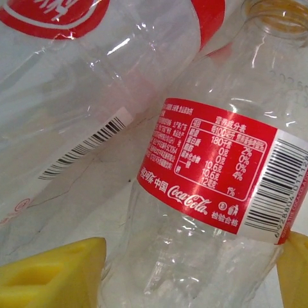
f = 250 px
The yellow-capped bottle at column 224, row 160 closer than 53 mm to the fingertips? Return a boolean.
True
